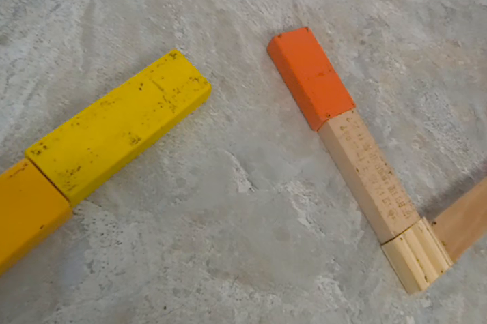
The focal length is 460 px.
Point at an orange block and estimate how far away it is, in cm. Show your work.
Pixel: (298, 56)
Edges: (285, 32), (333, 116)
Size in the image = sqrt((333 - 285)^2 + (116 - 32)^2) = 97 px
Actual size ≈ 5.8 cm
Depth = focal length * actual size / size in the image = 460 * 5.8 / 97 = 27.5 cm
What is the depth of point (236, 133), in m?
0.26
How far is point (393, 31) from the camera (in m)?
0.35
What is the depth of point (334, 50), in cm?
32.1
